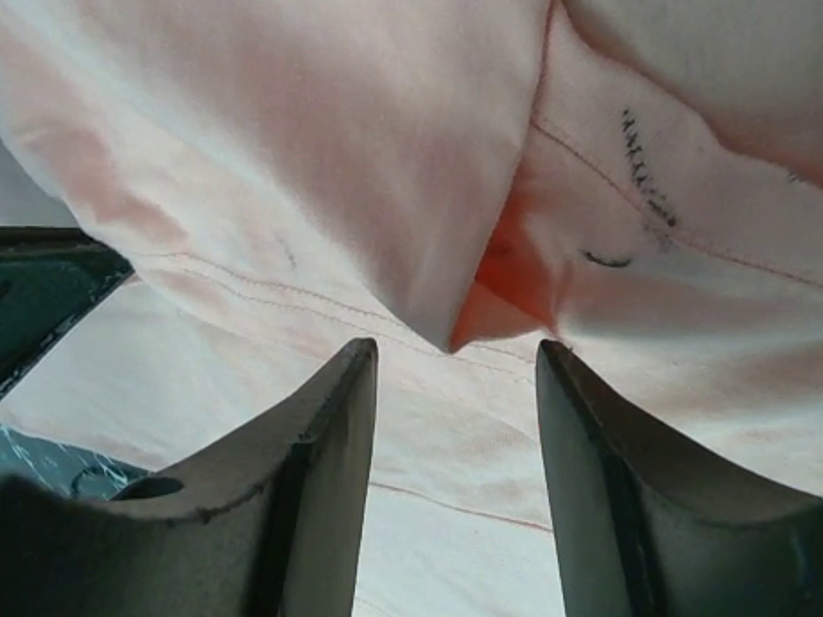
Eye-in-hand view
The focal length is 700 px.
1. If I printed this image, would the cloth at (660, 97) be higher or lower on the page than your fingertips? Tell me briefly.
The cloth at (660, 97) is higher in the image.
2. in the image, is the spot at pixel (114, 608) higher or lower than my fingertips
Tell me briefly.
In the image, the spot at pixel (114, 608) appears lower than the fingertips.
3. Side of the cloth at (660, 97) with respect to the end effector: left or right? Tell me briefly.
In this image, the cloth at (660, 97) sits on the gripper's right.
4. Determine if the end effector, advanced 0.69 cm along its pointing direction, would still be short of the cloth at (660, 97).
yes
